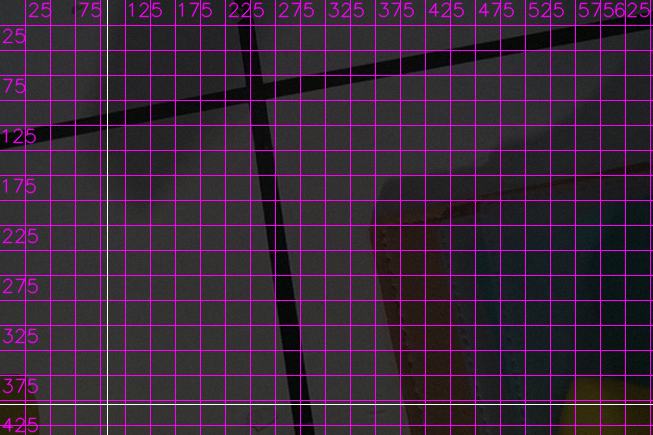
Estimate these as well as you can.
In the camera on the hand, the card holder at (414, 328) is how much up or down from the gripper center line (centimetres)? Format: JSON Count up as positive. {"up_cm": 0.5}
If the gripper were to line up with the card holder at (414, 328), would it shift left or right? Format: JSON {"result": "right"}
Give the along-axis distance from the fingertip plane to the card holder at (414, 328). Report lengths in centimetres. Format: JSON {"result_cm": 1.5}
